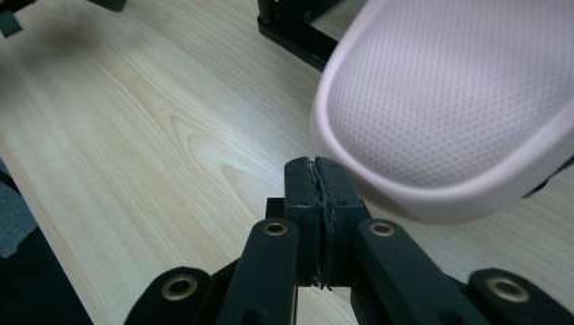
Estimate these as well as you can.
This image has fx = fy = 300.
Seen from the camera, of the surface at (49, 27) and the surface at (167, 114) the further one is the surface at (49, 27).
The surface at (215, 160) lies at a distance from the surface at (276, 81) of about 89 mm.
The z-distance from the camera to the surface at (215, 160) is 228 mm.
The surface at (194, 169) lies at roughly 226 mm from the camera.
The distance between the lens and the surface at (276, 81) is 260 mm.
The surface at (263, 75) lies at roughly 265 mm from the camera.
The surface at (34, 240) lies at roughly 286 mm from the camera.
